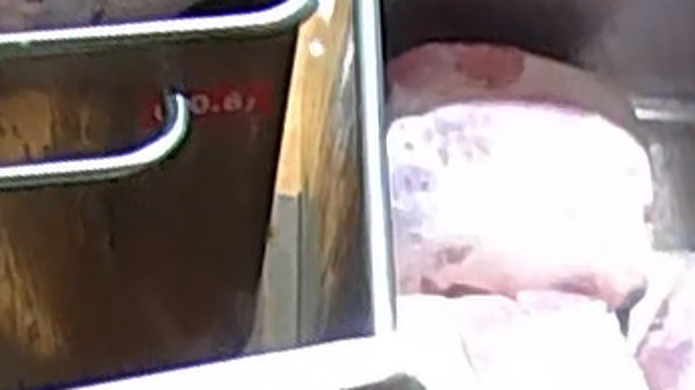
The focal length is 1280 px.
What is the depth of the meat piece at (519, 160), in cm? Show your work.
Edges: (509, 46), (509, 296)
Actual size ≈ 25.7 cm
Size in pixels = 296 - 46 = 250 px
Depth = focal length * actual size / size in pixels = 1280 * 25.7 / 250 = 131.6 cm
